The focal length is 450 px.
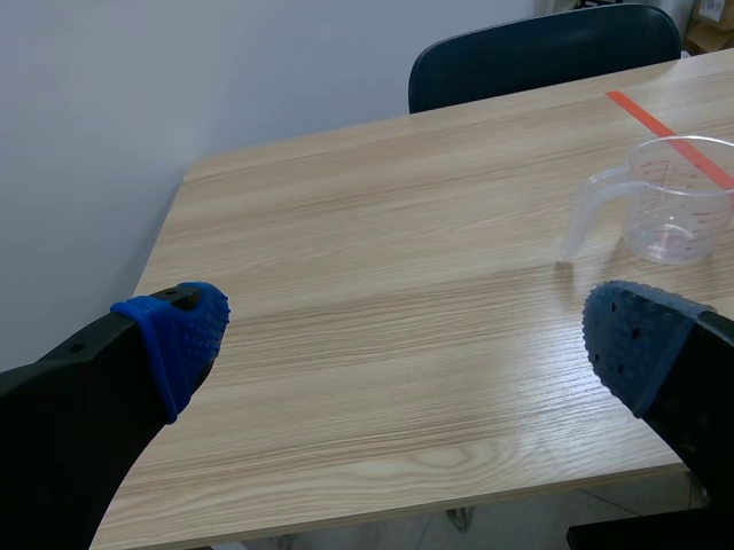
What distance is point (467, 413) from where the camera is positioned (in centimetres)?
33.5

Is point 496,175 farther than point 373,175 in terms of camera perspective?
No

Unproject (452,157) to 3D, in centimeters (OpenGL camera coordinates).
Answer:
(11.0, 16.9, -60.1)

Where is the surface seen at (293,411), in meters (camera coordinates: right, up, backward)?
(-0.062, -0.103, -0.361)

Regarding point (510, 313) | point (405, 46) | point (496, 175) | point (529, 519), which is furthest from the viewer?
point (405, 46)

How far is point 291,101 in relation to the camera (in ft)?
2.841

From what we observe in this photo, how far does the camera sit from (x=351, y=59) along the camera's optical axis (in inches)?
38.76

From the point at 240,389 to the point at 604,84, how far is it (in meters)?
0.682

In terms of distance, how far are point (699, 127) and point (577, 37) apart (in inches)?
10.80

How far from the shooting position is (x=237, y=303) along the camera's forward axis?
46.5 centimetres

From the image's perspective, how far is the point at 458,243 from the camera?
475 mm

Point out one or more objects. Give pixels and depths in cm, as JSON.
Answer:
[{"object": "empty cup", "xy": [671, 201], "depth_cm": 35.0}]

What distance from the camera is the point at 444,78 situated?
72.3 centimetres

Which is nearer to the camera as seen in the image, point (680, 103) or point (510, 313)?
point (510, 313)

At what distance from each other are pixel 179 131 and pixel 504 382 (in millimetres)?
601

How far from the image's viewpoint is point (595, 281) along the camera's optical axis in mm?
405

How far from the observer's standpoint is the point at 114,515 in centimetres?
32.1

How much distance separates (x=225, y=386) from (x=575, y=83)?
2.220 ft
